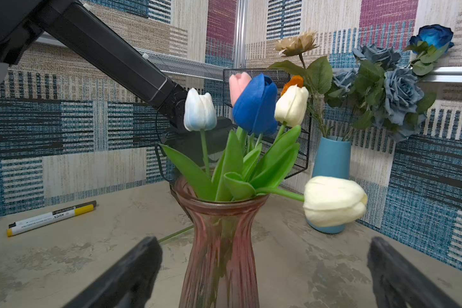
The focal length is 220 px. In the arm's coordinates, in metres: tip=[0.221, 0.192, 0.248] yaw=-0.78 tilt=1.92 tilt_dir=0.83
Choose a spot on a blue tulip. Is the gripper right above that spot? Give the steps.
Blue tulip: at (255, 106)
Where the gripper would land: below the picture
Gap right in the picture ~ -0.010 m
Gap up in the picture ~ 0.074 m
Picture right, in the arm's axes = (cos(yaw), sin(yaw)) = (cos(-0.78), sin(-0.78)) = (0.711, -0.703)
Picture up, in the arm's axes = (-sin(yaw), cos(yaw)) = (0.703, 0.711)
Move = gap right * picture right + gap up * picture up = -0.010 * (0.711, -0.703) + 0.074 * (0.703, 0.711) = (0.045, 0.060) m
Goal = tip + move = (0.221, 0.192) + (0.045, 0.060) = (0.266, 0.252) m
Length of the move = sqrt(0.045**2 + 0.060**2) = 0.075 m
Lined up (within 0.02 m)? 0.075 >= 0.02, so no
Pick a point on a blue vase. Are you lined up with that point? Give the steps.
Blue vase: at (333, 156)
Where the gripper would land: below the picture
Gap right in the picture ~ 0.173 m
Gap up in the picture ~ 0.405 m
Picture right, in the arm's axes = (cos(yaw), sin(yaw)) = (cos(-0.78), sin(-0.78)) = (0.711, -0.703)
Picture up, in the arm's axes = (-sin(yaw), cos(yaw)) = (0.703, 0.711)
Move = gap right * picture right + gap up * picture up = 0.173 * (0.711, -0.703) + 0.405 * (0.703, 0.711) = (0.408, 0.166) m
Goal = tip + move = (0.221, 0.192) + (0.408, 0.166) = (0.629, 0.358) m
Length of the move = sqrt(0.408**2 + 0.166**2) = 0.440 m
Lined up (within 0.02 m)? 0.440 >= 0.02, so no
